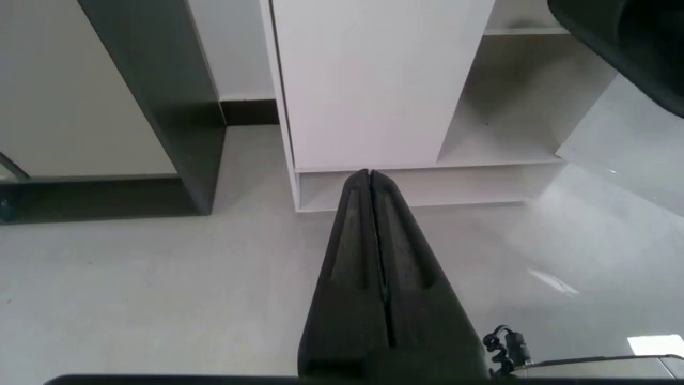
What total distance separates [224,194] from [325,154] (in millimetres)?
265

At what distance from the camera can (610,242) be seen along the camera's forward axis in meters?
0.66

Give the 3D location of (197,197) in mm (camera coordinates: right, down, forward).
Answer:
(-252, -1, 611)

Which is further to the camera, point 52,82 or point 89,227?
point 89,227

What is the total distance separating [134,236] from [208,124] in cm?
25.1

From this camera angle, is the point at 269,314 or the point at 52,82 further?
the point at 269,314

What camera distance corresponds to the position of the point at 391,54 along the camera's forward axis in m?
0.41

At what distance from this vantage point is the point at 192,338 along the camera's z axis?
1.779 ft

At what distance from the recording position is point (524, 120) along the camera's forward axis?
62.9 centimetres

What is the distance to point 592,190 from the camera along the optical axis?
72.4cm

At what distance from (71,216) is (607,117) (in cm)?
90.5

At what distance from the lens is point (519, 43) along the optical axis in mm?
671

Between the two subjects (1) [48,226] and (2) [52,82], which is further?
(1) [48,226]

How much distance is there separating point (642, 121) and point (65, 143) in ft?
2.63

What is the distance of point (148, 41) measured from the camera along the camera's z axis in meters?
0.46

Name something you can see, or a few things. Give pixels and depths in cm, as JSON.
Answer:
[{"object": "pale floor", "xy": [160, 289], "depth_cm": 58.5}]

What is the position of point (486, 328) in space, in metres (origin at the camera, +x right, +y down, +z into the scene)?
(0.236, 0.212, 0.563)

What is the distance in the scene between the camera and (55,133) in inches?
18.27
